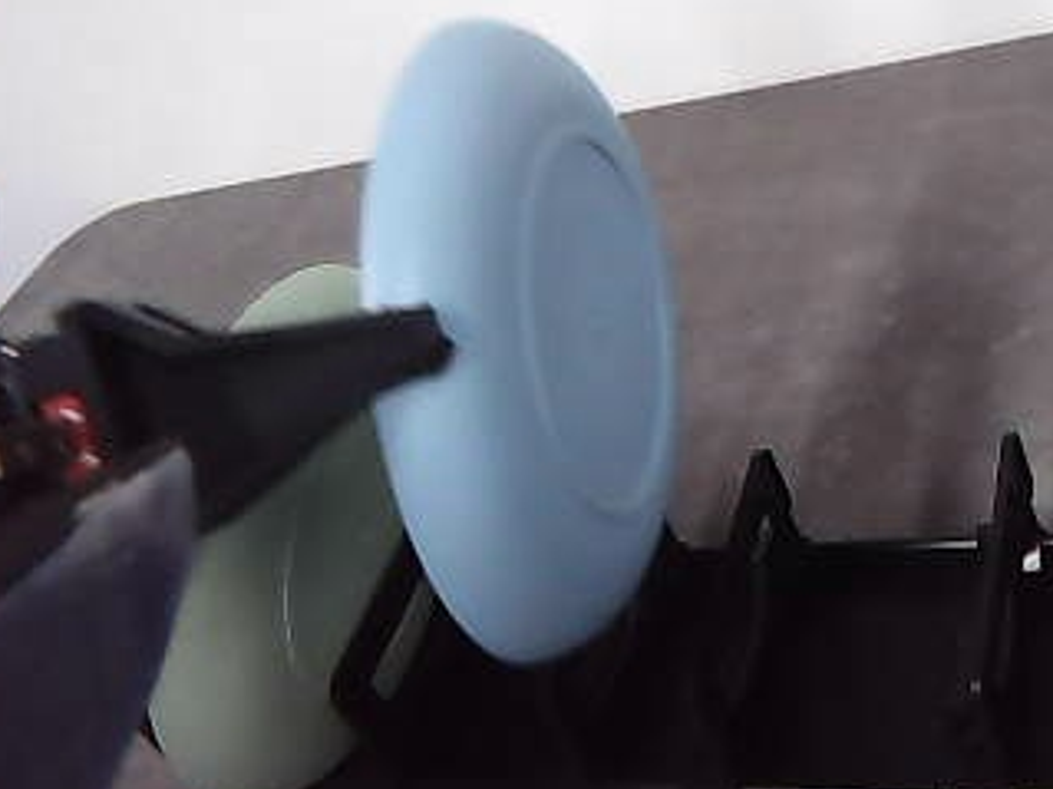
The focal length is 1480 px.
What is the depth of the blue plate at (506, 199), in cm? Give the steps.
Physical size ≈ 18.5 cm
Opposite edges: (495, 24), (549, 656)
Apparent size = sqrt((549 - 495)^2 + (656 - 24)^2) = 634 px
Distance from the camera = focal length * physical size / apparent size = 1480 * 18.5 / 634 = 43.2 cm
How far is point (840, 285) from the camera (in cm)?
73.8
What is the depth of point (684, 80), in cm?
94.7
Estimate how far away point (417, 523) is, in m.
0.396
